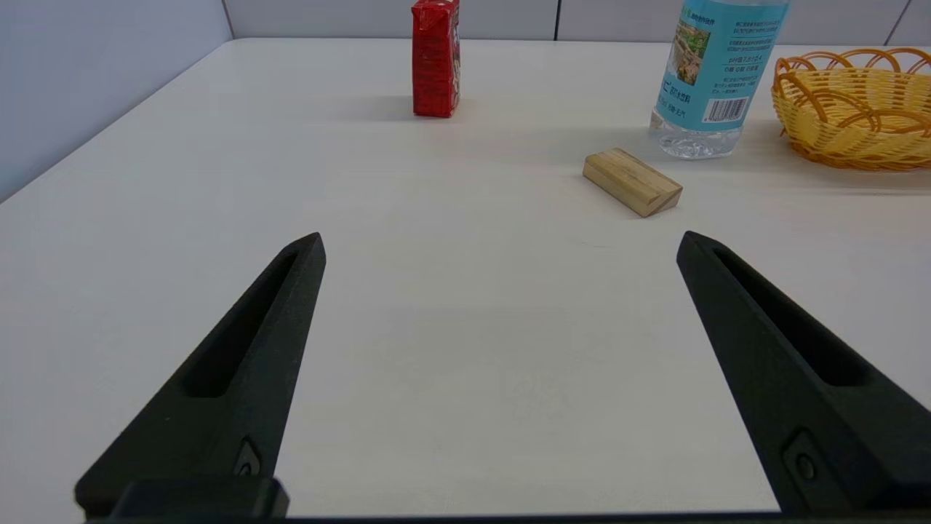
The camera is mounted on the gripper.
**Question:** A horizontal line sweeps up the photo from the bottom edge. Which of the wood block seen at column 633, row 183 or the bottle seen at column 709, row 81 does it touch first?
**Answer:** the wood block

**Question:** Rotating the picture 90 degrees counterclockwise, which would sit farther right, the wood block seen at column 633, row 183 or the bottle seen at column 709, row 81?
**Answer:** the wood block

